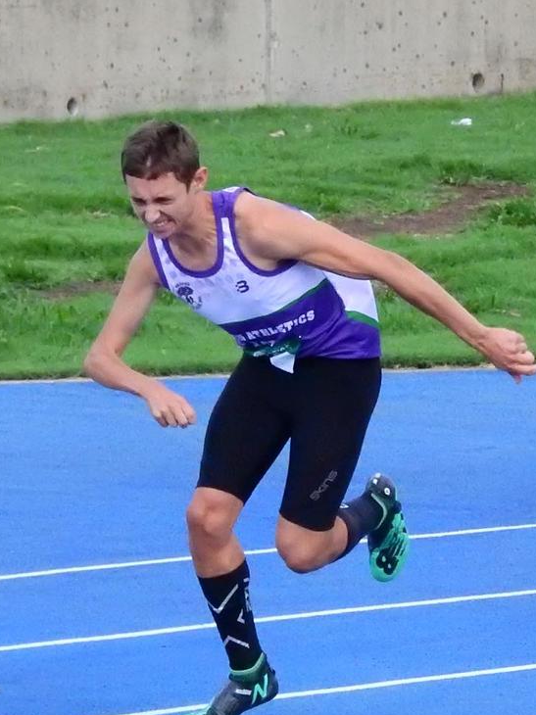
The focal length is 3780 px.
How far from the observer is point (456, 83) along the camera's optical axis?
4877cm

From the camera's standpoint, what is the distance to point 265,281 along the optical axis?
37.5 ft

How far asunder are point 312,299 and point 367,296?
0.54m

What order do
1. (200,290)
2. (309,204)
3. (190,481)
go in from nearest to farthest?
(200,290) < (190,481) < (309,204)

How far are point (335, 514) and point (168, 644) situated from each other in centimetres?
155

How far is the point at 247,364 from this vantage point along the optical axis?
40.1 feet

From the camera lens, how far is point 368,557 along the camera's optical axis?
15.6m

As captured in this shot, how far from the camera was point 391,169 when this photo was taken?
42075 mm

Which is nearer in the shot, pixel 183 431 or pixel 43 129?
pixel 183 431

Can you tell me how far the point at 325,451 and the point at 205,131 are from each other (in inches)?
1281

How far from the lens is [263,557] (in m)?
16.6

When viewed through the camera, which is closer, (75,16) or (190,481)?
(190,481)

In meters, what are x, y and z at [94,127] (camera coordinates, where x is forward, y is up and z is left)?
(44.20, 2.69, 2.03)

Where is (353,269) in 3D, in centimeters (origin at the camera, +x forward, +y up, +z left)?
(1125, 26, -25)

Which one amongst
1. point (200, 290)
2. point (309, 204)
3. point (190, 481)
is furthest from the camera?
point (309, 204)

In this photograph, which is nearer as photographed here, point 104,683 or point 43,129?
point 104,683

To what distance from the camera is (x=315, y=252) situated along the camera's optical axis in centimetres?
1130

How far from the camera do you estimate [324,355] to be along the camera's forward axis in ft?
39.2

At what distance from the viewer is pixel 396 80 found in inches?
1881

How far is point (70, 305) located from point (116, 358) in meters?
19.9

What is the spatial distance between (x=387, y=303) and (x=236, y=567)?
66.0 ft

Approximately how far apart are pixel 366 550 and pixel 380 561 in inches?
129

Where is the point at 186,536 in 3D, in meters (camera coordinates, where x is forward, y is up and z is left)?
(17.51, -0.83, 0.38)
